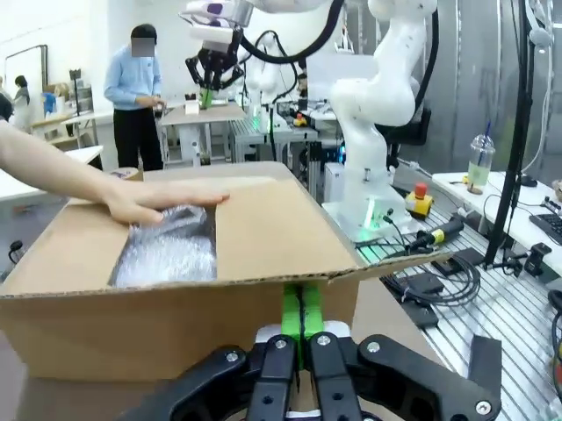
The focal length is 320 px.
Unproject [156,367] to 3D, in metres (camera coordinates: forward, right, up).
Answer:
(0.257, -0.114, -0.142)

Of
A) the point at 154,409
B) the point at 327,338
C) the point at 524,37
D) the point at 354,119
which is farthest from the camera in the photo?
the point at 354,119

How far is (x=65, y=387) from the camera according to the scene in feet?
0.785

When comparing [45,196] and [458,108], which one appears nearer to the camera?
[45,196]

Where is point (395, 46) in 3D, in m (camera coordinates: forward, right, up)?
(0.640, 0.272, 0.395)

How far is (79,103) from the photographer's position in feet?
13.056

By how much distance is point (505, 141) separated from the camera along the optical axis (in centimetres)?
259.6

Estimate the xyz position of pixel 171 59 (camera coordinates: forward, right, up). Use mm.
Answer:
(4598, -1780, 2567)

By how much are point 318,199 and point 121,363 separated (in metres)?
2.503

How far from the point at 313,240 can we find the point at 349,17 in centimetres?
628.4

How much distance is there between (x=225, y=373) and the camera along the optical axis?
0.092m

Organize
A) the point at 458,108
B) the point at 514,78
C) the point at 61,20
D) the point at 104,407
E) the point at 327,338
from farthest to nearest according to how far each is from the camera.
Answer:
the point at 61,20, the point at 458,108, the point at 514,78, the point at 104,407, the point at 327,338

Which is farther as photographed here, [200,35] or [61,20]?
[61,20]

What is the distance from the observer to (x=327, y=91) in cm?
240.7

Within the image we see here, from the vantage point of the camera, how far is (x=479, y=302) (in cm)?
56.1

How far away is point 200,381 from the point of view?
0.087m

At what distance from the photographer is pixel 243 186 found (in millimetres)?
470

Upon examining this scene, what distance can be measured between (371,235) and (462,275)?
0.869 ft

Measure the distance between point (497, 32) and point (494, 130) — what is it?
1.047 m

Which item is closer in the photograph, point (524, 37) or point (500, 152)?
point (524, 37)

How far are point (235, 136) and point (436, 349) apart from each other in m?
2.075

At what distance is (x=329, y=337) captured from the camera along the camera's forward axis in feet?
0.342

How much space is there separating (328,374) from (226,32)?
0.543 m
